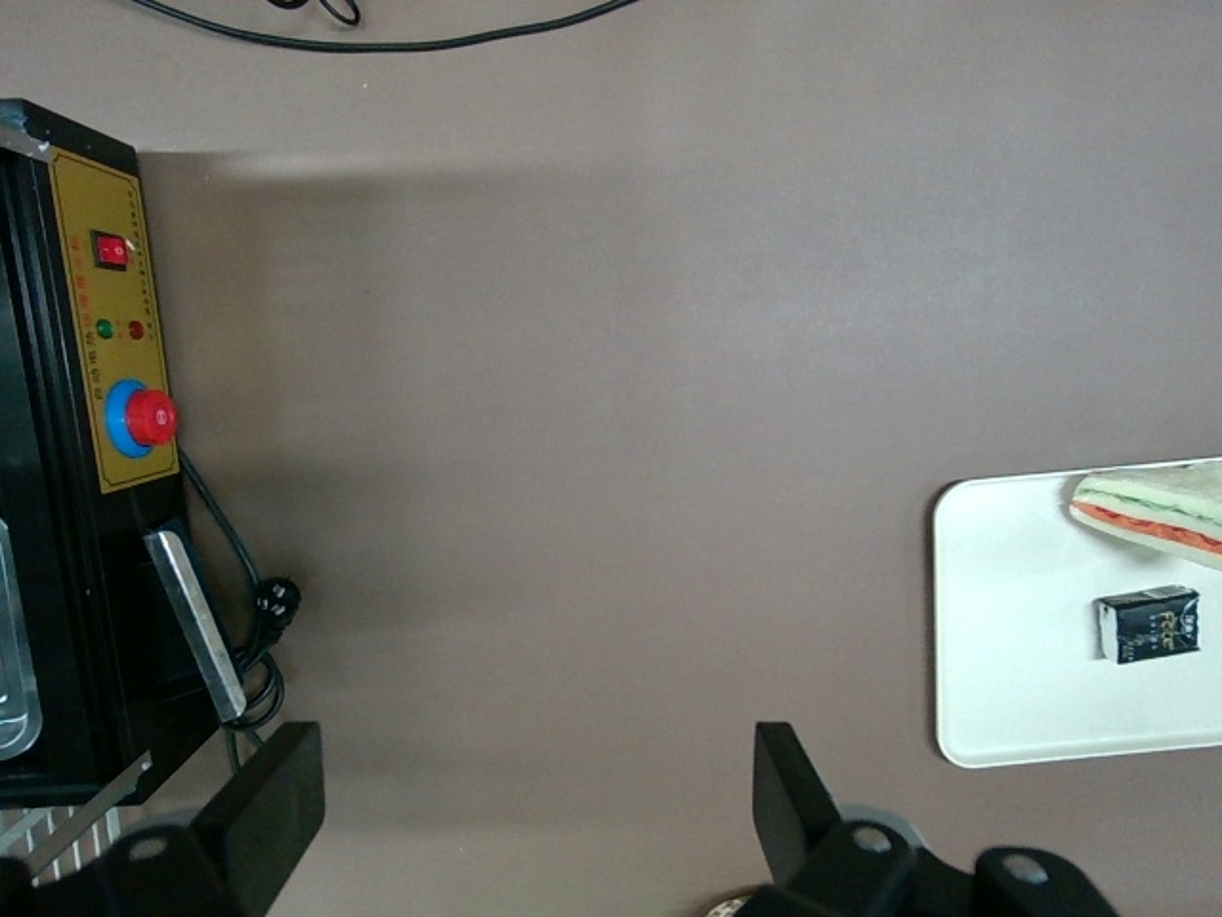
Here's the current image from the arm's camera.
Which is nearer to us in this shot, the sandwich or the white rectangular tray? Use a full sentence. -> In the comparison between the sandwich and the white rectangular tray, the closer to the camera is the sandwich.
